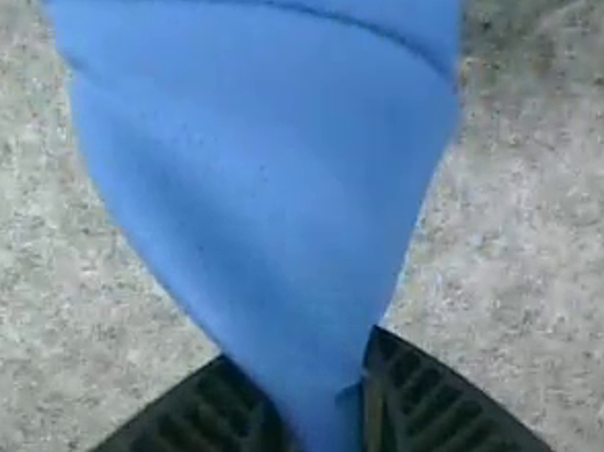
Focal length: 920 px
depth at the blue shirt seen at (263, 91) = 0.121 m
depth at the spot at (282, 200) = 0.121 m
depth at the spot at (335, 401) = 0.126 m
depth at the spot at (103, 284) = 0.252 m
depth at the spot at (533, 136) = 0.232 m
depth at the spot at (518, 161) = 0.235 m
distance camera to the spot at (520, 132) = 0.232 m
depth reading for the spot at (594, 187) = 0.237 m
